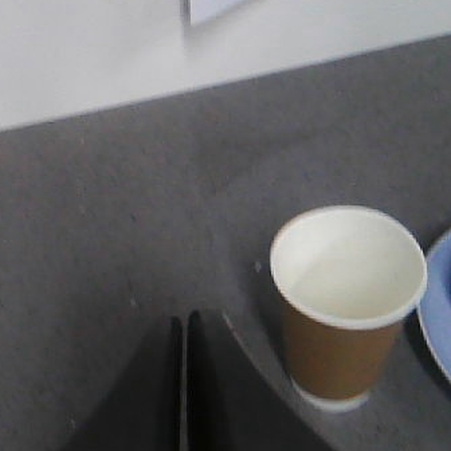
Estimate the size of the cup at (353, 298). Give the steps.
Actual size ≈ 12.4 cm
Edge pixels: (338, 206), (369, 393)
Size in pixels = sqrt((369 - 338)^2 + (393 - 206)^2) = 190 px
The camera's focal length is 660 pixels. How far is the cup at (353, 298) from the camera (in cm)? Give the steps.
Distance = focal length * actual size / size in pixels = 660 * 12.4 / 190 = 43.1 cm
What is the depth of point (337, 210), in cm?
40.1
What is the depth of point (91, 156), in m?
0.666
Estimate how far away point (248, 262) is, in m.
0.546
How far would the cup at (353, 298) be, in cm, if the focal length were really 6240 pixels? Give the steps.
Distance = focal length * actual size / size in pixels = 6240 * 12.4 / 190 = 407.2 cm
